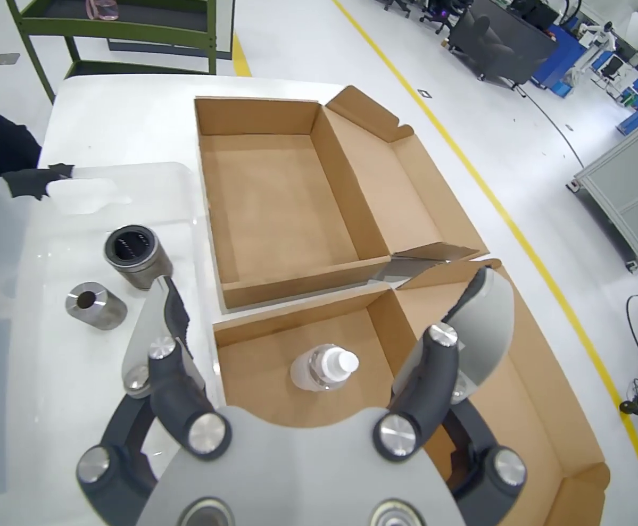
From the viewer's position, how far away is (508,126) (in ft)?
7.260

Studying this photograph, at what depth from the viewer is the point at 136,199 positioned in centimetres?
29.4

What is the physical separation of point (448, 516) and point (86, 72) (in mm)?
1761

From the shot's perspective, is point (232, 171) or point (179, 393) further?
point (232, 171)

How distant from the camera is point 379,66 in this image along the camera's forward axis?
2.028 metres

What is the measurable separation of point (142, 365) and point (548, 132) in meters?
3.653

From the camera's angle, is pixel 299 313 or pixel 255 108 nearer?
pixel 299 313

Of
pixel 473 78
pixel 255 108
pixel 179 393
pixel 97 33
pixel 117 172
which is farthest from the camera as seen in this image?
pixel 473 78

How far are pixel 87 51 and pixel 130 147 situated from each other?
1.776 m

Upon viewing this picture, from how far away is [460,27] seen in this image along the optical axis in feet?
8.207

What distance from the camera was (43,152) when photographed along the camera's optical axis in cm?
34.3

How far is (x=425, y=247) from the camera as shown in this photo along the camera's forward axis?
0.318 m

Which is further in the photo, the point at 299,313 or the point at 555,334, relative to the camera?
the point at 555,334

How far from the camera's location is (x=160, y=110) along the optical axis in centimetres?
43.4

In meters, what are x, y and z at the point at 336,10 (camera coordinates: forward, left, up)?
(2.396, -0.175, 2.551)

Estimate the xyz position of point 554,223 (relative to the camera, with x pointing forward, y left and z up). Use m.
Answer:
(1.709, -1.648, 0.274)

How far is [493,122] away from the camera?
7.046 ft

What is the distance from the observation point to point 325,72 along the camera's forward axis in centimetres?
177.1

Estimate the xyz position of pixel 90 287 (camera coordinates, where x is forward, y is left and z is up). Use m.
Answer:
(0.242, 0.229, -0.025)

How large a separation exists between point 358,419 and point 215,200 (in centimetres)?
37.7

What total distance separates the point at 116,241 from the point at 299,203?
247mm

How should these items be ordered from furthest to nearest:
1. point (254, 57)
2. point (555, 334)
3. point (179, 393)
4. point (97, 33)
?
1. point (254, 57)
2. point (555, 334)
3. point (97, 33)
4. point (179, 393)

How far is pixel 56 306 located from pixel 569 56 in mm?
4838
